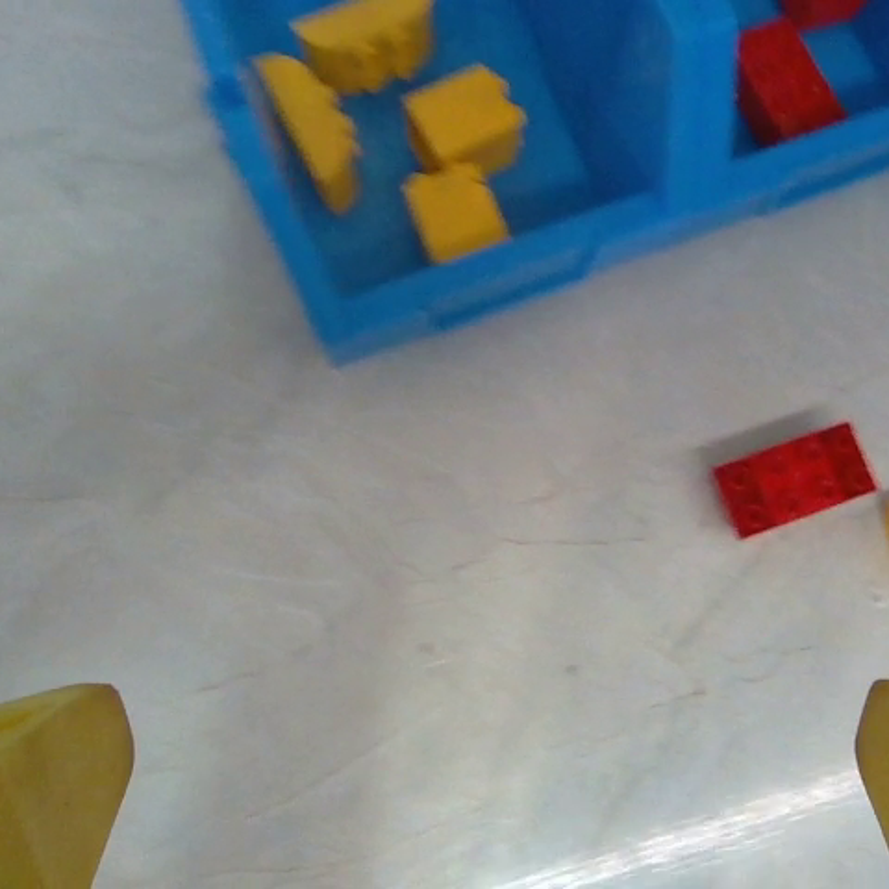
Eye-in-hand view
Straight-line distance, the yellow lego near 462,119 to the blue bin near 641,158?
A: 1 inch
B: 2 inches
C: 3 inches
D: 6 inches
-> C: 3 inches
gripper aperture needed for the yellow lego near 462,119?
A: 2 inches
B: 1 inch
-> A: 2 inches
Tell me how far into the scene the yellow lego near 462,119 sits, measured from the camera.
A: 12 inches
B: 7 inches
-> A: 12 inches
